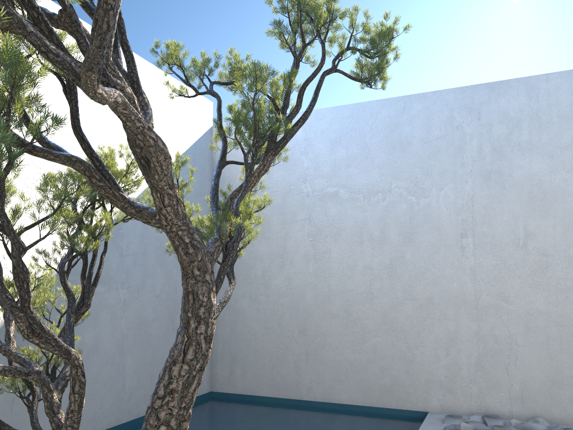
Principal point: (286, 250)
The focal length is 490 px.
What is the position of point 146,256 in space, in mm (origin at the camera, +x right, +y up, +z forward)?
(-1179, -44, 4181)

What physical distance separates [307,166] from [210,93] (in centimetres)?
246

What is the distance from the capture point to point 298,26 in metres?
2.09

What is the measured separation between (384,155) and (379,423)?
7.54 ft

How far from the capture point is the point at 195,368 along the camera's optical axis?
168cm

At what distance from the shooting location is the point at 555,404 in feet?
12.5

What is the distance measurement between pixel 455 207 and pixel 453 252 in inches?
14.9

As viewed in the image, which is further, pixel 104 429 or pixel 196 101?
pixel 196 101

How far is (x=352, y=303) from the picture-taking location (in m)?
4.49

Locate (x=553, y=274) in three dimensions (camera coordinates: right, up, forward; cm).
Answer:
(208, -18, 386)

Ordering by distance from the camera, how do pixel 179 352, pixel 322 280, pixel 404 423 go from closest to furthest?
pixel 179 352 < pixel 404 423 < pixel 322 280

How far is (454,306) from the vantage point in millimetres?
4139

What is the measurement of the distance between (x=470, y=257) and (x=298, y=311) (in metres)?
1.62

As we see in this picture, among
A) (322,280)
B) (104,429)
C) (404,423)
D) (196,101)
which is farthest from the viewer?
(196,101)

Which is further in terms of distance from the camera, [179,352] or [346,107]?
[346,107]

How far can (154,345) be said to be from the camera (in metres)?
4.24

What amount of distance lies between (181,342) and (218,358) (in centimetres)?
341

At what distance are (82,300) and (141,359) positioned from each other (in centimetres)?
187

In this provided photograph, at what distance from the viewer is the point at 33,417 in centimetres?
219

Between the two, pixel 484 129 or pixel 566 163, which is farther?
pixel 484 129

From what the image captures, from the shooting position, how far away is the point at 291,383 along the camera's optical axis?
4674 mm

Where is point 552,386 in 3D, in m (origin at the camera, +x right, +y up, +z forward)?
(2.05, -1.04, 3.82)

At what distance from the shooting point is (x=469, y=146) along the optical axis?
13.7 ft
